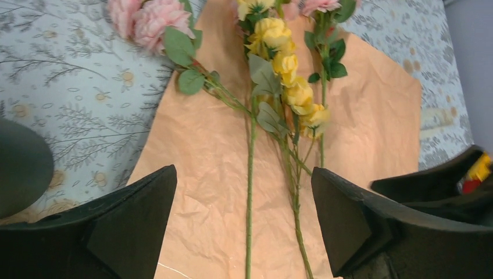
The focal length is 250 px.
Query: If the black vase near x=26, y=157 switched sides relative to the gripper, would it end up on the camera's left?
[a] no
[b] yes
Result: a
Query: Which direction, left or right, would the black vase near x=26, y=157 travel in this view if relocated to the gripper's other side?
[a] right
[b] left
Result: a
